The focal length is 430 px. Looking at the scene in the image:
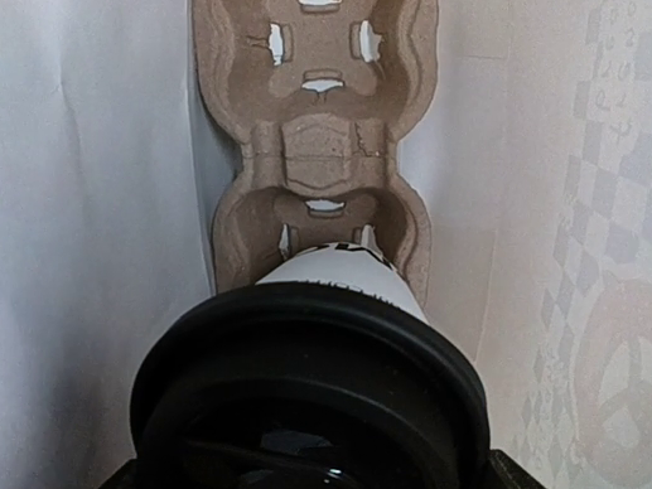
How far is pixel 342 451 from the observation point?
7.4cm

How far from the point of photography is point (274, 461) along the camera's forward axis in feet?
0.240

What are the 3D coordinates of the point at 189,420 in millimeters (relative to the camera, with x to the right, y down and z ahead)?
(-25, 33, 73)

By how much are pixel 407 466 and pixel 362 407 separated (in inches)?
0.70

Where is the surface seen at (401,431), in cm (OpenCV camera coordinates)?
(1.3, 3.2, 6.9)

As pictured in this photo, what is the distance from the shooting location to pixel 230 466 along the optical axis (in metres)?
0.077

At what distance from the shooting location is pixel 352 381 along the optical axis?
7.1cm

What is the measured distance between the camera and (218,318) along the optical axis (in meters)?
0.082

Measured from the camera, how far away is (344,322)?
79mm

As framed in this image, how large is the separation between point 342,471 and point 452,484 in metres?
0.022

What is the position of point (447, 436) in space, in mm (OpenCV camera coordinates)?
(24, 37, 75)

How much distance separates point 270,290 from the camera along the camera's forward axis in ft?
0.271

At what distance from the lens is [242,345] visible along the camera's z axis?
0.256 feet

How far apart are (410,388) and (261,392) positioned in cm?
2.8

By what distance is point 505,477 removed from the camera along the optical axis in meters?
0.077

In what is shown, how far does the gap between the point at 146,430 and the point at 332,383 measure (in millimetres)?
40
